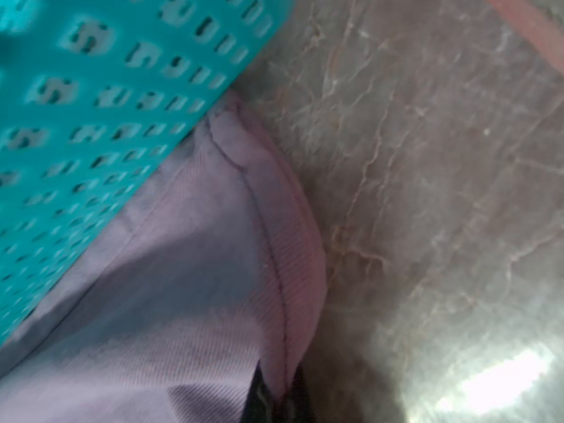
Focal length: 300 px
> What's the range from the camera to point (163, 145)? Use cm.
About 10.5 cm
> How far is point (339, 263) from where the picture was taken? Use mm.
About 111 mm
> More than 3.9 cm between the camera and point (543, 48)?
Yes
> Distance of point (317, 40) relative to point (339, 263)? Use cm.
About 7.6 cm
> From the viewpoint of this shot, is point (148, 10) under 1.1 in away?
No
